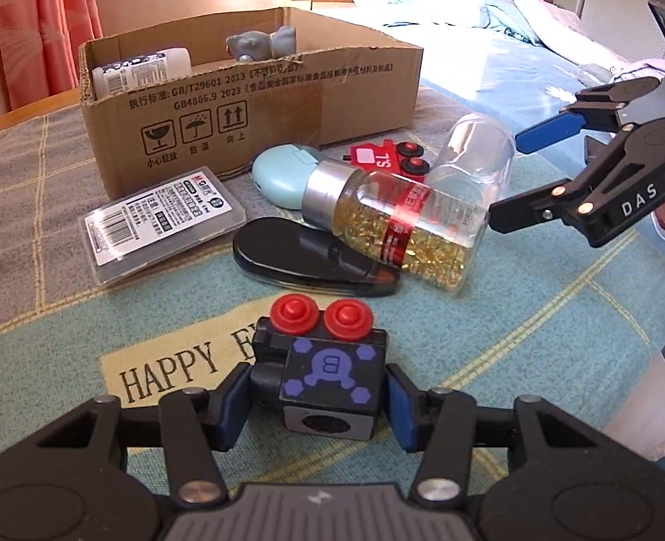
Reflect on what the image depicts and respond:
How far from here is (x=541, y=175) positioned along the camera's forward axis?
1.050 feet

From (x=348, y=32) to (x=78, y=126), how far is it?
11.05 inches

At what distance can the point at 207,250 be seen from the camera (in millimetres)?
218

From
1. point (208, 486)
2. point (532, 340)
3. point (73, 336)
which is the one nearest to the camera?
point (208, 486)

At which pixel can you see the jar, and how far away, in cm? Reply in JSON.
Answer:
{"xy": [476, 155], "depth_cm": 25.2}

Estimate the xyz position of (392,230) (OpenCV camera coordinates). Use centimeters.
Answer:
(2.9, -1.9, 19.5)

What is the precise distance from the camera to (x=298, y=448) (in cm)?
14.6

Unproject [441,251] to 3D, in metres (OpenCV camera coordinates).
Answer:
(0.052, -0.009, 0.190)

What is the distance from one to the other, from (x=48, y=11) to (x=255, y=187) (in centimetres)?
78.0

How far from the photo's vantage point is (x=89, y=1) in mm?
751

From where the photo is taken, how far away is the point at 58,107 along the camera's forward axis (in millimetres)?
358

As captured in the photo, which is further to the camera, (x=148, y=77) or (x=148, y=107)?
(x=148, y=77)

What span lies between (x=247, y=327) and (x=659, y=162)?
0.20 m

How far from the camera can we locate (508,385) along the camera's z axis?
17.1 cm

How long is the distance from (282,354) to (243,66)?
17.4cm

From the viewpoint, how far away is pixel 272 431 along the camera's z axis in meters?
0.15

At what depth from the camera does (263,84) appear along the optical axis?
0.769 ft

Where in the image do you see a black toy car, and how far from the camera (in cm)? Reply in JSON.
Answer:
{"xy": [324, 373], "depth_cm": 13.4}

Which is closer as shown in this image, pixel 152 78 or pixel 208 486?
pixel 208 486
